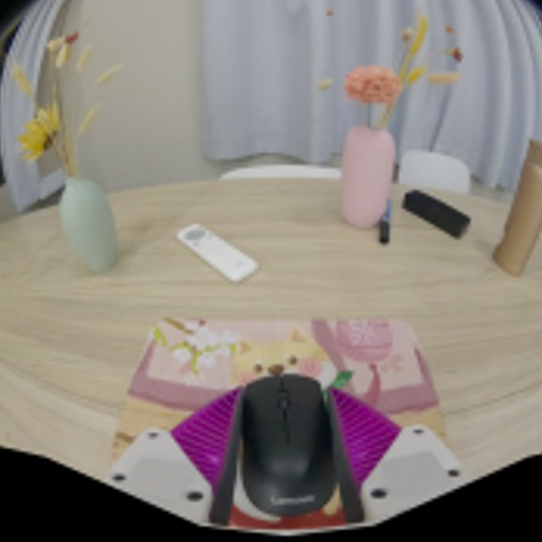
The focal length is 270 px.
Query: Point x=487, y=434 and point x=260, y=104: which is further from the camera?
Result: Point x=260, y=104.
Query: How far into the scene is point x=409, y=387, counting from the camera?
Result: 18.6cm.
Query: Point to a white chair.
Result: x=434, y=172
